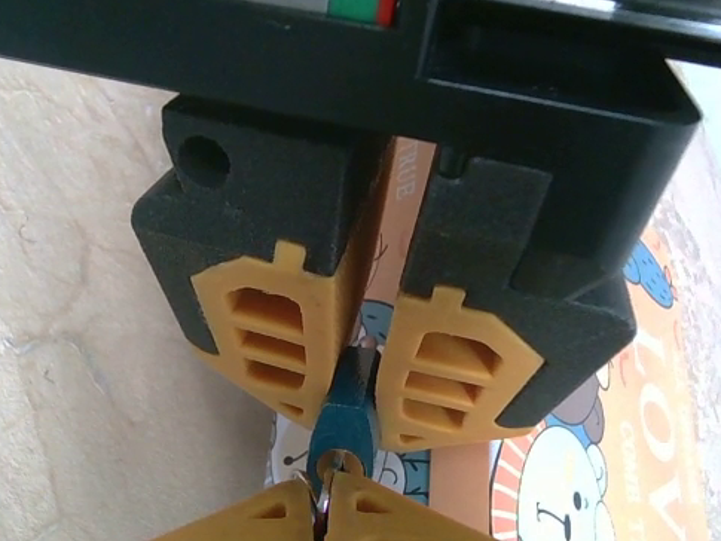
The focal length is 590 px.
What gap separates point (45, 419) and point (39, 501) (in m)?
0.020

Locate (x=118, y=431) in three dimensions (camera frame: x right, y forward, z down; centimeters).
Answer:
(-6.6, 15.3, 4.4)

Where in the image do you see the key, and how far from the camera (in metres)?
(324, 516), 0.077 metres

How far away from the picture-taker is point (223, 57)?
1.98 inches

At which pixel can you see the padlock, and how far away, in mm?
(339, 422), 93 mm

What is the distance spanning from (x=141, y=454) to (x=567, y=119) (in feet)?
0.478

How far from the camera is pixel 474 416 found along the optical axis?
0.297 ft

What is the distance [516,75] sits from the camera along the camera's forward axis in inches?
2.00

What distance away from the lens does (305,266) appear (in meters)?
0.068

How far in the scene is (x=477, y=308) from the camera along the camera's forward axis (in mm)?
65

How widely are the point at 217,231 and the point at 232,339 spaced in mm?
26

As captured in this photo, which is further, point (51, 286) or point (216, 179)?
point (51, 286)

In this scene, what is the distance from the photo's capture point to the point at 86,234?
0.537 feet

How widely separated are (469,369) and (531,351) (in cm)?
1.1

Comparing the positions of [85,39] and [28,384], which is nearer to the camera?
[85,39]

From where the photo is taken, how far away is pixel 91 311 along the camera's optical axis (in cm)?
15.8

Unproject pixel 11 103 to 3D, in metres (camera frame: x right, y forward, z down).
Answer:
(-0.099, 0.161, -0.048)

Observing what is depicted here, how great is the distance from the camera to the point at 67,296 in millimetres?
155

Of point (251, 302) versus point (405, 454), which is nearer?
point (251, 302)
